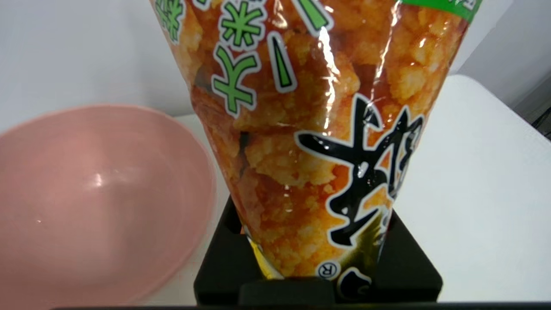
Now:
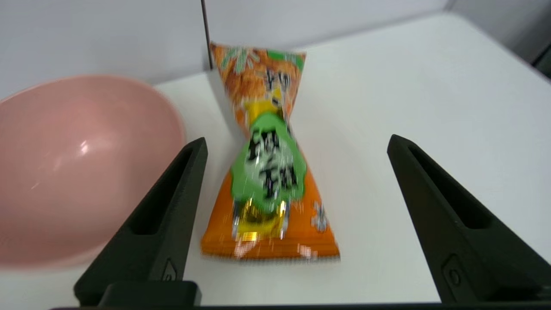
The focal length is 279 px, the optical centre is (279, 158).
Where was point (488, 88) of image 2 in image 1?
[505, 154]
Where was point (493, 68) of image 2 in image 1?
[508, 134]
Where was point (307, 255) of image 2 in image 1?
out of view
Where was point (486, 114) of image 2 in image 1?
[506, 181]
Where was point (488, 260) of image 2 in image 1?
on the gripper
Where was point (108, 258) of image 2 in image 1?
on the gripper
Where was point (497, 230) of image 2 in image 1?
on the gripper
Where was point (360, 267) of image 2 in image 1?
out of view
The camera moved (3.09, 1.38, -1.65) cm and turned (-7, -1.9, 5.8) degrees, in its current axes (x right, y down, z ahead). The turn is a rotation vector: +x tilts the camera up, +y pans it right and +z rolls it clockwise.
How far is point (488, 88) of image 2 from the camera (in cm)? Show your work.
In image 1: (505, 154)
Lens distortion: small
Corrected for the turn = (505, 154) rotated by (7, 1.9, -5.8) degrees = (521, 95)
Parallax in x = 521 - 488 = 33 px
Pixels from centre = 521 - 279 = 242 px
Depth = (focal length · move right - pixels from centre · move ahead) / parallax = (279 · 3.09 - 242 · (-1.65)) / 33 = (862.11 - (-399.3)) / 33 = 1261.41 / 33 = 38.2 cm
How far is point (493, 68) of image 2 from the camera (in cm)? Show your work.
In image 1: (508, 134)
Lens distortion: small
Corrected for the turn = (508, 134) rotated by (7, 1.9, -5.8) degrees = (524, 73)
Parallax in x = 524 - 493 = 31 px
Pixels from centre = 524 - 279 = 245 px
Depth = (focal length · move right - pixels from centre · move ahead) / parallax = (279 · 3.09 - 245 · (-1.65)) / 31 = (862.11 - (-404.25)) / 31 = 1266.36 / 31 = 40.9 cm
